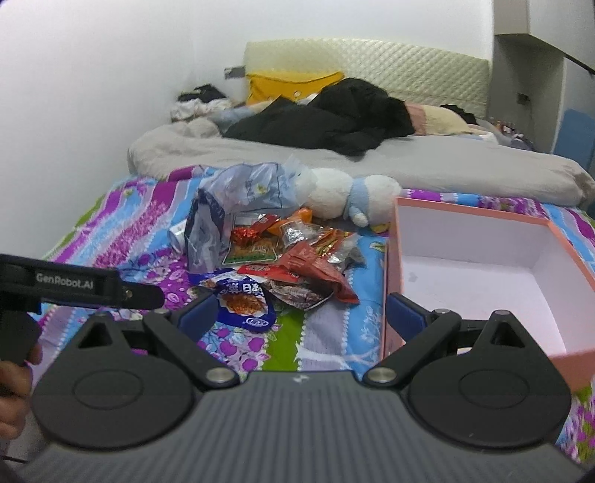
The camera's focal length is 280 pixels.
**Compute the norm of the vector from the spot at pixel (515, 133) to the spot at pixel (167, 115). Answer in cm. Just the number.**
260.6

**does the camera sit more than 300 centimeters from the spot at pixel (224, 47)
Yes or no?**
no

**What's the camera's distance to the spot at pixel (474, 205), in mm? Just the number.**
571

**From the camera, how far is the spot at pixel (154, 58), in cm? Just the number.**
132.1

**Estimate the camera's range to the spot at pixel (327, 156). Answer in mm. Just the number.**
793

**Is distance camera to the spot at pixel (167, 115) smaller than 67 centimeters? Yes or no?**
no

